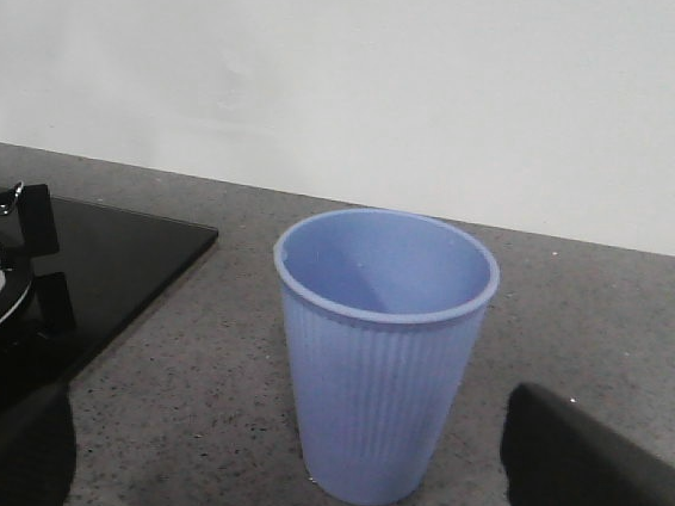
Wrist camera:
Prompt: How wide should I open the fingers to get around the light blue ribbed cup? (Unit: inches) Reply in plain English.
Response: Around 2.7 inches across.

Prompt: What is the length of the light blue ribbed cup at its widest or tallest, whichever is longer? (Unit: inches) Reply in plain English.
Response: Estimated 4.6 inches.

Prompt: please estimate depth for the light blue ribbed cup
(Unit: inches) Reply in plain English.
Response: The depth is 9.7 inches.

